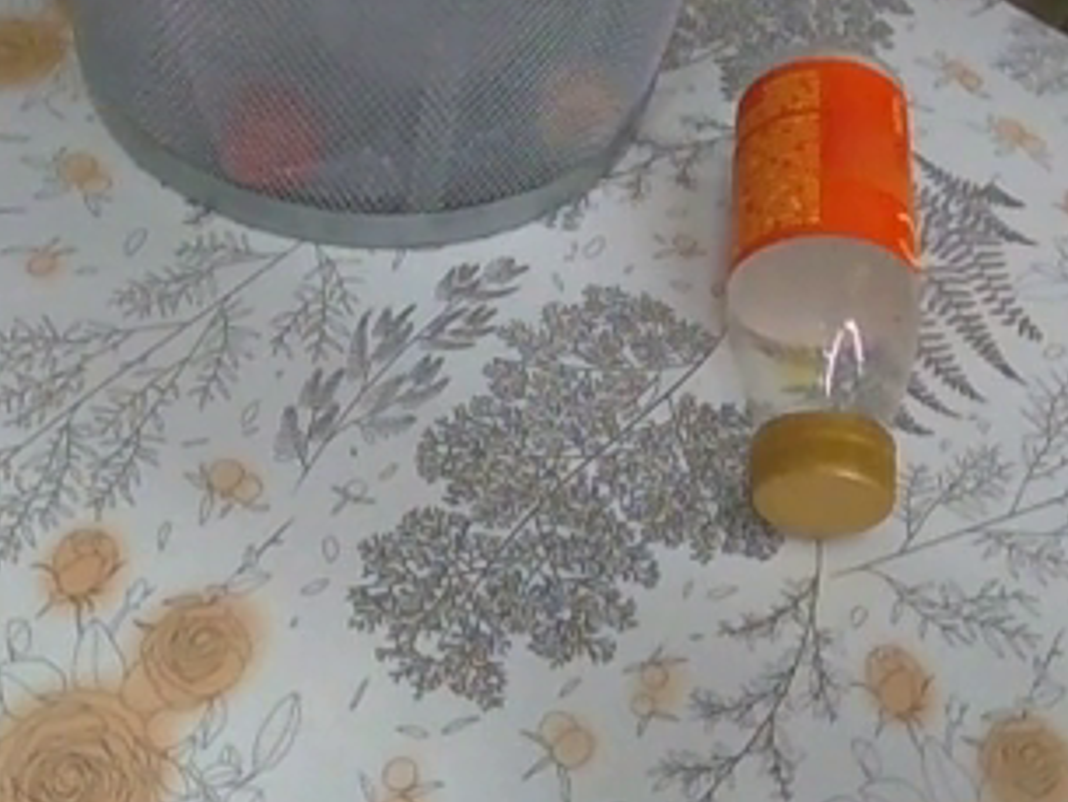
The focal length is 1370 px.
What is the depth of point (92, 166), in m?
0.456
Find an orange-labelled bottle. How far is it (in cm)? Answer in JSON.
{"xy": [821, 288], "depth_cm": 40.2}
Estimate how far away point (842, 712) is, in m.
0.361
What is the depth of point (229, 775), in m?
0.329
